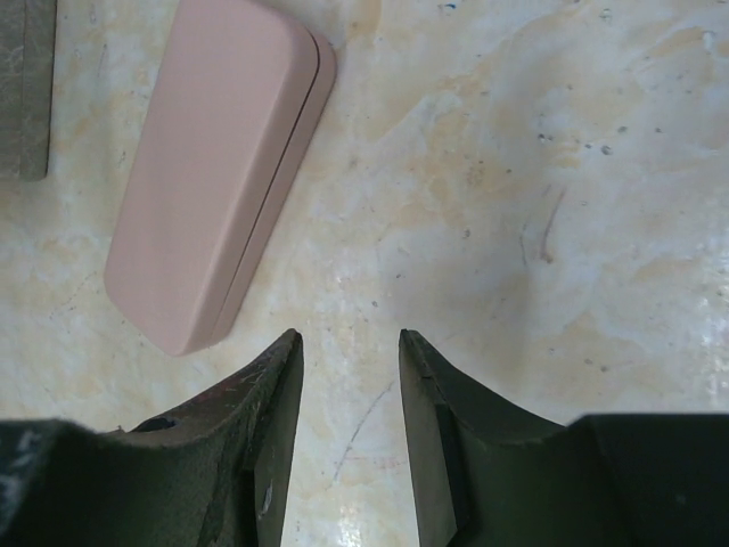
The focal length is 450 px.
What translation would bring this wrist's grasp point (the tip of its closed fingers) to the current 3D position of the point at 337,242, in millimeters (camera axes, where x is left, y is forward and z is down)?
(8, 51, -36)

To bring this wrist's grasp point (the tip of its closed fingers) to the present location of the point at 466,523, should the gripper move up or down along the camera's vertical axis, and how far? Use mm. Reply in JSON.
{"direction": "down", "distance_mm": 16}

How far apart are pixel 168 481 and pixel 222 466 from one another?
1.3cm

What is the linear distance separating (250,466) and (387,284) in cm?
12.3

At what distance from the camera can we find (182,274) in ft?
0.67

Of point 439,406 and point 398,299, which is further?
point 398,299

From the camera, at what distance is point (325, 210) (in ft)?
0.66

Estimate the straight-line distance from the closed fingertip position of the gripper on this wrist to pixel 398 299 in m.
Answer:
0.05

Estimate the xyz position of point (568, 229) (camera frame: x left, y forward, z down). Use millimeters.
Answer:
(-72, 157, -17)

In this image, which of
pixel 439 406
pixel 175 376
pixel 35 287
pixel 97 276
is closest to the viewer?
pixel 439 406

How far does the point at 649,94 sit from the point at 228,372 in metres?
0.22

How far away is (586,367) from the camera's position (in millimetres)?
161

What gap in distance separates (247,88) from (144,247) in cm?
9.4

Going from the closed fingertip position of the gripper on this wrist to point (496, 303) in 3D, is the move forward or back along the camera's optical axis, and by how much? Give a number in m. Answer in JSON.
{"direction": "forward", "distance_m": 0.023}

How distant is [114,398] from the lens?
292 mm

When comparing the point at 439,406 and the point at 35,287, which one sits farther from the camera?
the point at 35,287

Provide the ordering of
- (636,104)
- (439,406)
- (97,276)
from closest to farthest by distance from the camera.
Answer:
(439,406)
(636,104)
(97,276)

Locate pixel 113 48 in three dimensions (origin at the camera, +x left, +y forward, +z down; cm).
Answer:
(14.0, 24.7, -12.8)

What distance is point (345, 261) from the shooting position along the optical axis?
0.20 meters

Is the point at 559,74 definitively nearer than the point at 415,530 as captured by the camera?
Yes

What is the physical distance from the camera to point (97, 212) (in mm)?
273

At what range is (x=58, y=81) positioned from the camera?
0.27 metres

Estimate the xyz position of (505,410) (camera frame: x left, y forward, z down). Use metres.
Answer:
(-0.026, 0.082, 0.025)

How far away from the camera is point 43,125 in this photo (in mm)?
277

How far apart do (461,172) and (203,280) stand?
0.12 m

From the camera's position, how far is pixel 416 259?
0.604ft

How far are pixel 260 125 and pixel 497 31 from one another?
0.307 feet
